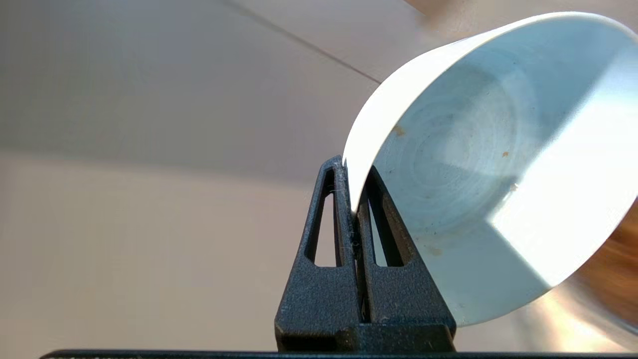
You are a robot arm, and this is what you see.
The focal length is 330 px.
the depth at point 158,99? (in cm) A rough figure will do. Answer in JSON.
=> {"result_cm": 28}
